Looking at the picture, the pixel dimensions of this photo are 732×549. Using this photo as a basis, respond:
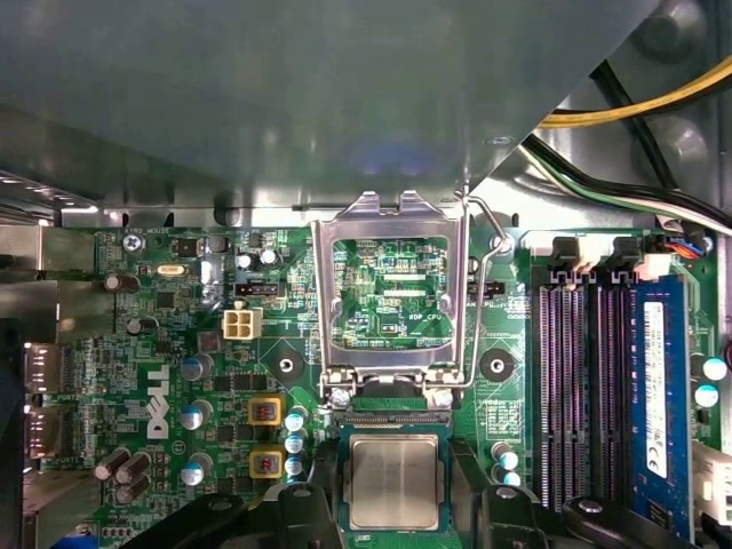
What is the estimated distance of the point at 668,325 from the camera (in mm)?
137

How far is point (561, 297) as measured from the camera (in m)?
0.159

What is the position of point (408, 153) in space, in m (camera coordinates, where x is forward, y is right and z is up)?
(0.107, 0.010, 0.030)

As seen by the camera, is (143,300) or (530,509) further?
(143,300)

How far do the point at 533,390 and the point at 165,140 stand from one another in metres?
0.141

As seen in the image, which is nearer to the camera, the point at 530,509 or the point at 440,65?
the point at 440,65

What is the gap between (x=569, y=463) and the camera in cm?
15.8

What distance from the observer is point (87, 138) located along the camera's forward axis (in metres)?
0.096

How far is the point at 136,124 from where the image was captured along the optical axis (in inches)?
3.44

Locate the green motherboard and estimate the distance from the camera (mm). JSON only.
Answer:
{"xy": [172, 343], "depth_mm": 164}

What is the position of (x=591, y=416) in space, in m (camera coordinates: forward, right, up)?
(0.159, 0.080, -0.048)

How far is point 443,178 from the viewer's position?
130 mm

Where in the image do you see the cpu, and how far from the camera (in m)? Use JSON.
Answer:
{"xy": [395, 480], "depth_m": 0.154}

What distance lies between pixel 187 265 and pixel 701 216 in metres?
0.183

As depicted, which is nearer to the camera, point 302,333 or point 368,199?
point 368,199

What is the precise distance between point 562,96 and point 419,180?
0.059 m

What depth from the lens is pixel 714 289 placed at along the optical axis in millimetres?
163

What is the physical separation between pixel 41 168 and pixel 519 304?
0.154 meters

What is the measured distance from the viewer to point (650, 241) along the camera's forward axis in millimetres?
161
